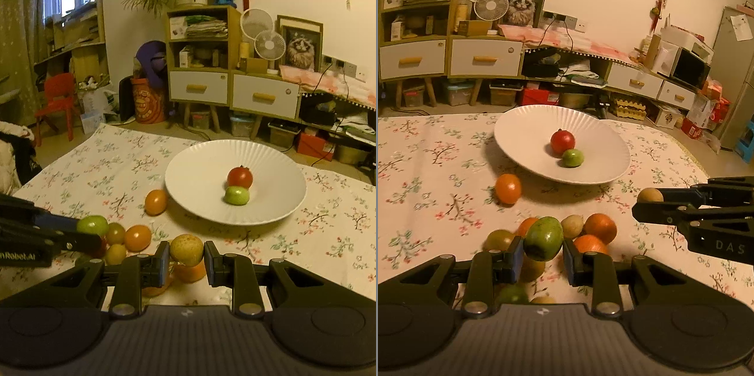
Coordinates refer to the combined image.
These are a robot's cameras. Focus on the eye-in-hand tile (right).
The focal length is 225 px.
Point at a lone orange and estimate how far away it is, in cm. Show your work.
Position in the image: (507, 188)
Endpoints: (507, 173), (507, 205)
Size in the image = 205 - 173 = 32 px
Actual size ≈ 3.8 cm
Distance = focal length * actual size / size in the image = 225 * 3.8 / 32 = 26.7 cm
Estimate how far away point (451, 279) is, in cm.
8.4
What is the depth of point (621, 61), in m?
1.139
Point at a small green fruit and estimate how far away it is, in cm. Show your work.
Position in the image: (573, 158)
Endpoints: (561, 158), (584, 158)
Size in the image = 584 - 561 = 23 px
Actual size ≈ 3.4 cm
Distance = focal length * actual size / size in the image = 225 * 3.4 / 23 = 33.3 cm
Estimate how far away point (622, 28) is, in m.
1.211
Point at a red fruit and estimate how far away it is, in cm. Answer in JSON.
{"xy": [563, 141], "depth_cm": 33.4}
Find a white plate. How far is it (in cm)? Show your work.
Position in the image: (519, 126)
Endpoints: (495, 123), (629, 165)
Size in the image = sqrt((629 - 495)^2 + (165 - 123)^2) = 140 px
Actual size ≈ 20.5 cm
Distance = focal length * actual size / size in the image = 225 * 20.5 / 140 = 32.9 cm
